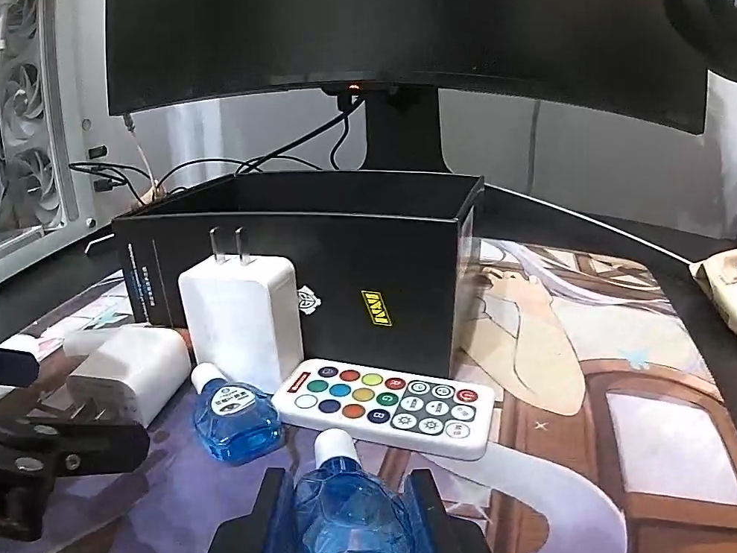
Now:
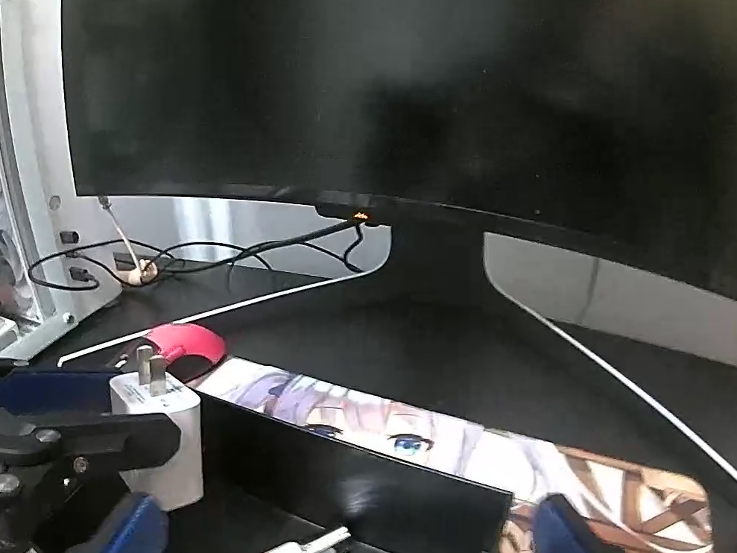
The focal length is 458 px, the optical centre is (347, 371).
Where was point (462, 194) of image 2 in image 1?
[422, 63]
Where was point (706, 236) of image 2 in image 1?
[590, 70]
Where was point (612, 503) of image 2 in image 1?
[569, 264]
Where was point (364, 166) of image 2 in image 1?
[355, 53]
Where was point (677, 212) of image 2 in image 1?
[566, 57]
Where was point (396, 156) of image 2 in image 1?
[377, 44]
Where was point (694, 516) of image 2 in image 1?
[639, 274]
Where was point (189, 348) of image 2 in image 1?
hidden
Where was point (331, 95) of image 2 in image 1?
[331, 11]
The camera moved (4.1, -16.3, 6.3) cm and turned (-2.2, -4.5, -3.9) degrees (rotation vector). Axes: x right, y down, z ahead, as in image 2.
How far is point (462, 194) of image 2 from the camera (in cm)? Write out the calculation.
Same point in image 1: (422, 63)
Lens distortion: too large to triangulate
Depth by eye ≈ 23.1 cm
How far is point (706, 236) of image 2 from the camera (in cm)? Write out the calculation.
Same point in image 1: (590, 70)
Lens distortion: too large to triangulate
Depth by eye ≈ 17.6 cm
